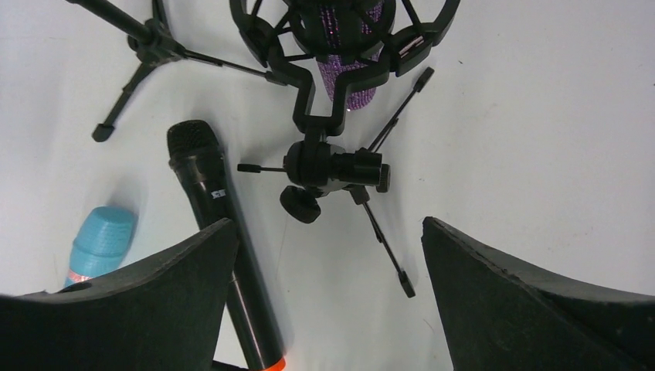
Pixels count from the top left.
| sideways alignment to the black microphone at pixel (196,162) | Left 12 centimeters |
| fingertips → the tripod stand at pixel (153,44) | 26 centimeters |
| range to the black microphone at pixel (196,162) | 29 centimeters |
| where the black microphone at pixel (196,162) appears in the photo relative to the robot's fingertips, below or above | Above |
